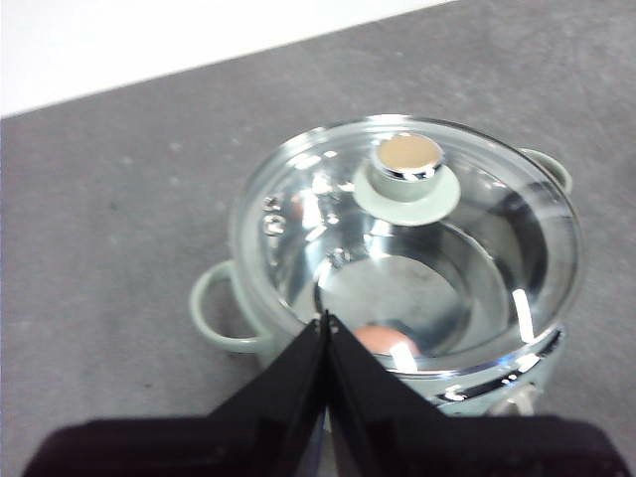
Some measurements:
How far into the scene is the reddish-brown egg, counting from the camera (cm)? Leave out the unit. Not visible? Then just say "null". 34.6
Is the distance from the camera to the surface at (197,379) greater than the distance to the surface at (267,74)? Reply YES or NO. NO
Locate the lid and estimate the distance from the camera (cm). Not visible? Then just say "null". (407,238), 42.1 centimetres
